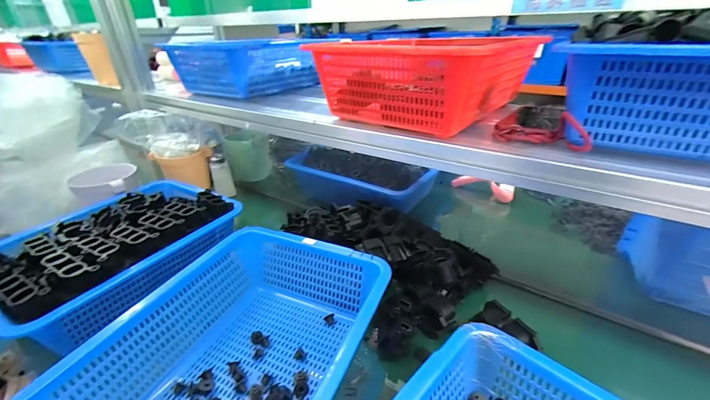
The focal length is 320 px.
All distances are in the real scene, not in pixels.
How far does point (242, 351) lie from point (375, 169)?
1.700ft

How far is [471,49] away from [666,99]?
8.02 inches

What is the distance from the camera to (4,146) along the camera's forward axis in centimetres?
75.8

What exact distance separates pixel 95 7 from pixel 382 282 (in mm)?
970

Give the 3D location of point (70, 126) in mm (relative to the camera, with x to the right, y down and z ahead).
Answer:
(-688, -178, 770)

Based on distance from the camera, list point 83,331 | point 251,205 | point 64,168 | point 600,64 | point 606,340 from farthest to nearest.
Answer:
point 251,205 → point 64,168 → point 606,340 → point 83,331 → point 600,64

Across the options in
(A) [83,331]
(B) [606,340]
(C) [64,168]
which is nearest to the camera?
(A) [83,331]

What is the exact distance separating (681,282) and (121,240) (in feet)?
3.049

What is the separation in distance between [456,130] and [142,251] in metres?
0.540

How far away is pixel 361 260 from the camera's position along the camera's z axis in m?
0.522

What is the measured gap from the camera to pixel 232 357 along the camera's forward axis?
485 mm

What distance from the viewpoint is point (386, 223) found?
0.616m

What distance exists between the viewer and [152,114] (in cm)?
81.7

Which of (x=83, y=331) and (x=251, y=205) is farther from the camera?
(x=251, y=205)

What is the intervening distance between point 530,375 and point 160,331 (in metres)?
0.489

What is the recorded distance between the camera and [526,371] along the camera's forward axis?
36.3 centimetres

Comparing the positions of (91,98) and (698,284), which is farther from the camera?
(91,98)

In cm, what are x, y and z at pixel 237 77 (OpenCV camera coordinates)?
(-25.2, -26.3, 68.3)

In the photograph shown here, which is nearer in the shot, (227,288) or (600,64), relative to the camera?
(600,64)

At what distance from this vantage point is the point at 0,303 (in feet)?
1.371

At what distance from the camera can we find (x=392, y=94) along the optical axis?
20.05 inches

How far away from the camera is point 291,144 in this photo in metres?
1.131

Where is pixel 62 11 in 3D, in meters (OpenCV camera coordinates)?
(-1.260, -0.814, 1.371)
